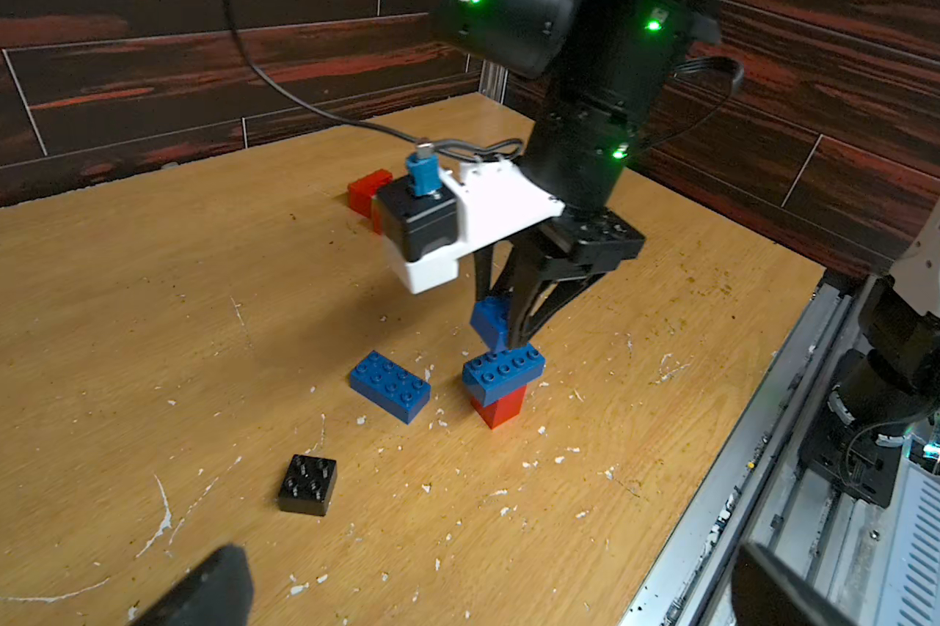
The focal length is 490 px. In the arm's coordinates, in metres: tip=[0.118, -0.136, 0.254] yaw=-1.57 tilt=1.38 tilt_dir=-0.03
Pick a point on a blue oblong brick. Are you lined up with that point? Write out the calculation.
Blue oblong brick: at (501, 368)
Spot straight below the gripper: below the image
Offset right in the image ≈ 0.044 m
Offset up in the image ≈ 0.227 m
Image right, in the arm's axes = (cos(yaw), sin(yaw)) = (cos(-1.57), sin(-1.57)) = (0.001, -1.000)
Image up, in the arm's axes = (-sin(yaw), cos(yaw)) = (1.000, 0.001)
Move = offset right * image right + offset up * image up = 0.044 * (0.001, -1.000) + 0.227 * (1.000, 0.001) = (0.227, -0.044) m
Target = tip + move = (0.118, -0.136) + (0.227, -0.044) = (0.345, -0.180) m
Length of the move = sqrt(0.227^2 + (-0.044)^2) = 0.231 m
Lined up (within 0.02 m)? 0.231 >= 0.02, so no
